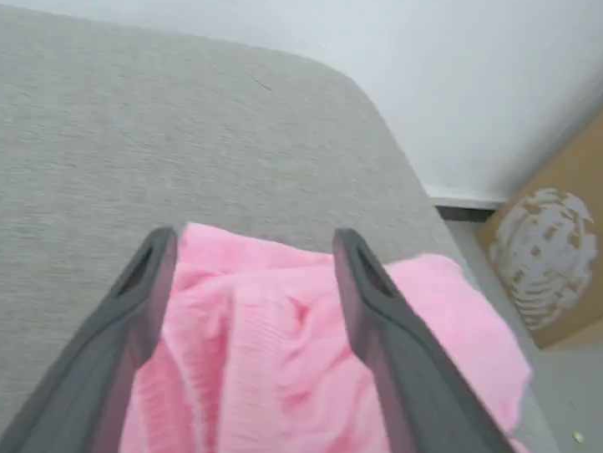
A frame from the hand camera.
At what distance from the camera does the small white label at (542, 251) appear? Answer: It's 73.8 centimeters away.
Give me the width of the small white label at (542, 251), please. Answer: My estimate is 19.0 centimeters.
